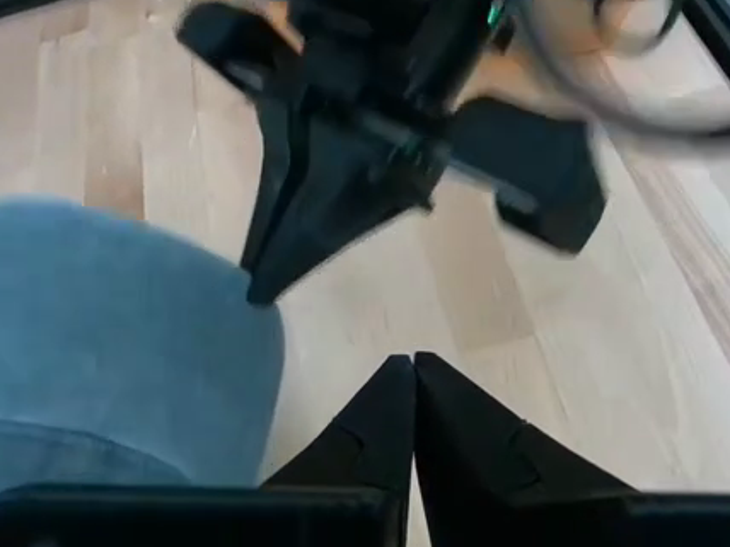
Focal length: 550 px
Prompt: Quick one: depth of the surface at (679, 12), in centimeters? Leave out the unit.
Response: 41.9

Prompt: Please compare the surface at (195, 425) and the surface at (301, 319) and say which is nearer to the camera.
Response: surface at (195, 425)

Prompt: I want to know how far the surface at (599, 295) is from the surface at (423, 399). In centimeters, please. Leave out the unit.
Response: 27.5

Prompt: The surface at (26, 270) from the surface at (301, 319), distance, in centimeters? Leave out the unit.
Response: 19.2

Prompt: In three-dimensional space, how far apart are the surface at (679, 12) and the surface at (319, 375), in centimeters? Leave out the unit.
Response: 37.9

